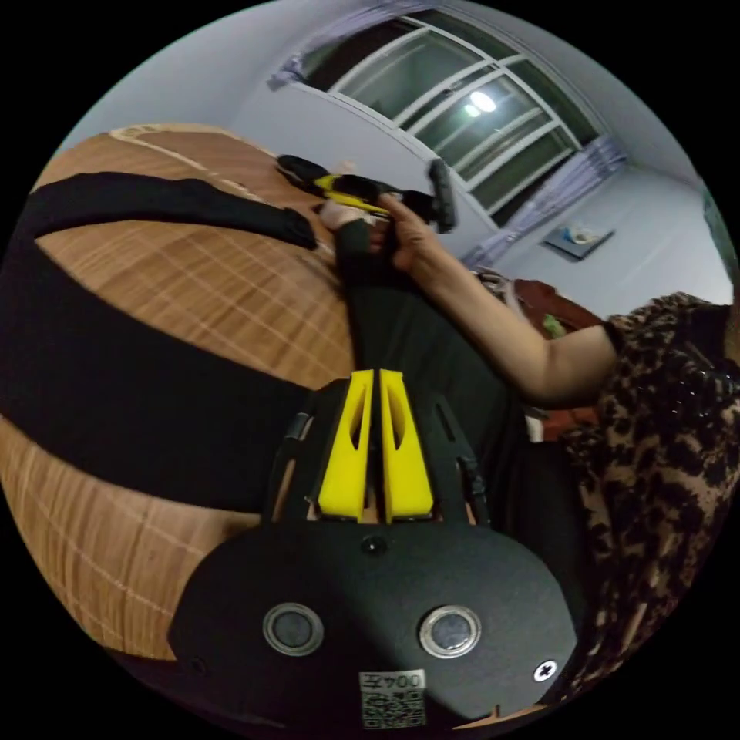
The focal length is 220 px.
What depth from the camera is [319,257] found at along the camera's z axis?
0.47 m

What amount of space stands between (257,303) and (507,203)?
2.56 metres

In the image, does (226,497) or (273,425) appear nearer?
(226,497)

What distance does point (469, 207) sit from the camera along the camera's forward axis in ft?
5.21

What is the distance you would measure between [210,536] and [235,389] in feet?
0.48

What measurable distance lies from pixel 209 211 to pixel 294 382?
0.39m

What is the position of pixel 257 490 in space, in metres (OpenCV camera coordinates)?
(-0.108, 0.106, 0.170)

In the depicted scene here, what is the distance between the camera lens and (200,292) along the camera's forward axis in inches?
8.71

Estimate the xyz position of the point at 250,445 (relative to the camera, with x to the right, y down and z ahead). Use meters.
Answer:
(-0.121, 0.068, 0.188)

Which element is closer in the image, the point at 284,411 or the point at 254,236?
the point at 284,411

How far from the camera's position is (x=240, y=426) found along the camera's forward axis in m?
0.19

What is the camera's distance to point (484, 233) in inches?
67.88

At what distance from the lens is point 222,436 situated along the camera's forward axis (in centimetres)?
17.4

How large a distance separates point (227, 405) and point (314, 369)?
0.430 feet

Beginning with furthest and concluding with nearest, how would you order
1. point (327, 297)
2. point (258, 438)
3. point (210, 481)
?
point (327, 297)
point (258, 438)
point (210, 481)

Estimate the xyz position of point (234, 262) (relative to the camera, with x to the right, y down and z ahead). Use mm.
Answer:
(-226, -186, 285)

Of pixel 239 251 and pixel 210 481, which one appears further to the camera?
pixel 239 251

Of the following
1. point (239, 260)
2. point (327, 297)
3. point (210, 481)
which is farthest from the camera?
point (327, 297)

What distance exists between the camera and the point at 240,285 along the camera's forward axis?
27.2 centimetres

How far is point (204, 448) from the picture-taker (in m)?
0.16

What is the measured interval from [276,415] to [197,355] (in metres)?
0.11

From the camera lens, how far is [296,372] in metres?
0.27

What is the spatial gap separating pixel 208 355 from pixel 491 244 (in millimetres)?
2362
